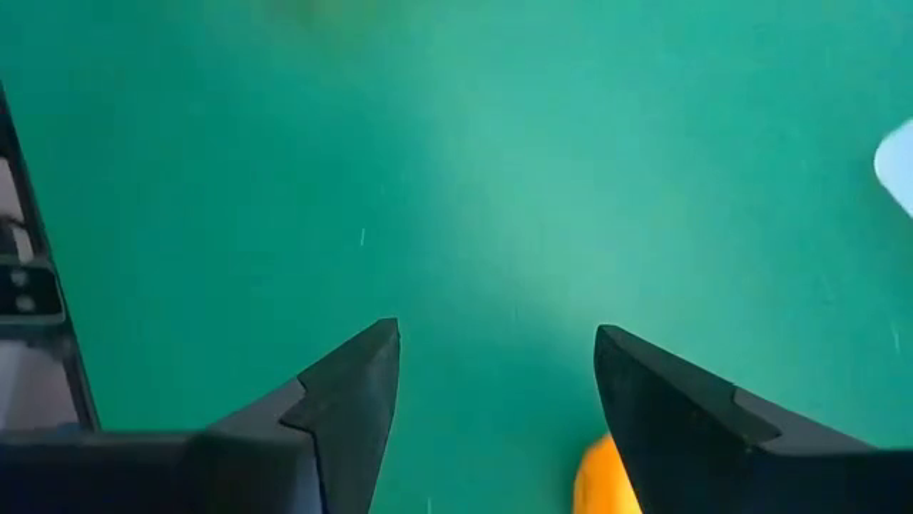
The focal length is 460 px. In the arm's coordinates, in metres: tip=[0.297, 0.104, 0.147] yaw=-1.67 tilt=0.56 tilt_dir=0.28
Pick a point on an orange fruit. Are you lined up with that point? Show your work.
Orange fruit: pixel (607, 490)
Spot straight below the gripper: (539, 336)
Error right in the image ≈ 0.030 m
Error up in the image ≈ -0.064 m
Image right, in the arm's axes = (cos(yaw), sin(yaw)) = (cos(-1.67), sin(-1.67)) = (-0.099, -0.995)
Image up, in the arm's axes = (-sin(yaw), cos(yaw)) = (0.995, -0.099)
Move = error right · image right + error up · image up = 0.030 · (-0.099, -0.995) + (-0.064) · (0.995, -0.099) = (-0.067, -0.024) m
New position = tip + move = (0.297, 0.104) + (-0.067, -0.024) = (0.230, 0.080) m
Length of the move = √((-0.067)² + (-0.024)²) = 0.071 m
Lined up (within 0.02 m)? 0.071 ≥ 0.02, so no
